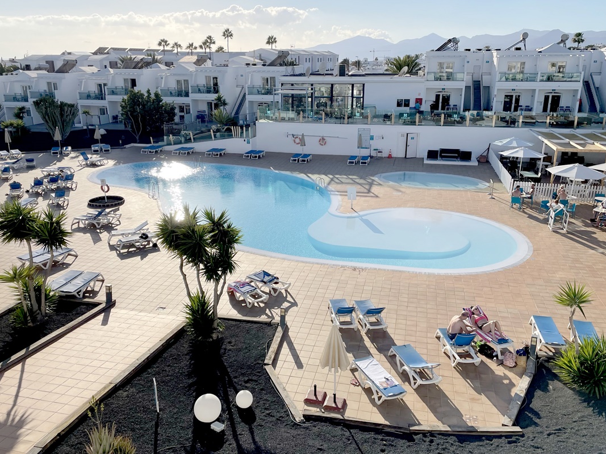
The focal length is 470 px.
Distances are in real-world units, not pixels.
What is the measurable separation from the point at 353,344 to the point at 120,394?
14.9 ft

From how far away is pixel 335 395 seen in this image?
7910 mm

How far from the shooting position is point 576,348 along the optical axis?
29.2 feet

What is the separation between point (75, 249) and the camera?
49.3ft

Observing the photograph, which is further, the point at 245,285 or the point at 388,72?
the point at 388,72

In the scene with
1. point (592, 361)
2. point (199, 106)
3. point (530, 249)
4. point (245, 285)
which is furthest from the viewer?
point (199, 106)

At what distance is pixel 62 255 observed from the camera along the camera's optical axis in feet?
45.1

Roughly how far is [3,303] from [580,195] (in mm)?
20173

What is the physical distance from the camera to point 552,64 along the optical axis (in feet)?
105

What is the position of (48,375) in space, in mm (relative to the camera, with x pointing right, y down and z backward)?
(-4638, 2718, -8594)

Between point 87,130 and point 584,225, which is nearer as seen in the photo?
point 584,225

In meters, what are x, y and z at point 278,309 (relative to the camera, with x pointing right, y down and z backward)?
(-0.58, 1.95, -11.18)

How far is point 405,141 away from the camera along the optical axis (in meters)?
27.8

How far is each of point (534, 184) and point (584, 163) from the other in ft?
17.4

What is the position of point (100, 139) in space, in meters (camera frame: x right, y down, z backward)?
(-14.50, -6.29, -33.84)

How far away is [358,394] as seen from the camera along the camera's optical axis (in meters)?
8.25

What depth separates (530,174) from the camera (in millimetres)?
20848

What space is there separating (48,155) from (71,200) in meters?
11.9

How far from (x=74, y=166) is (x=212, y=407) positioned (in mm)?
23822

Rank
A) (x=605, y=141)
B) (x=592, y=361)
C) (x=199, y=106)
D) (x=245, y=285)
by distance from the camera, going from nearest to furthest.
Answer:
(x=592, y=361)
(x=245, y=285)
(x=605, y=141)
(x=199, y=106)

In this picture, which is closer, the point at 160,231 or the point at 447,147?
the point at 160,231

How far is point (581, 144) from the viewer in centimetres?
2011

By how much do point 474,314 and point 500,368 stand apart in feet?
4.45
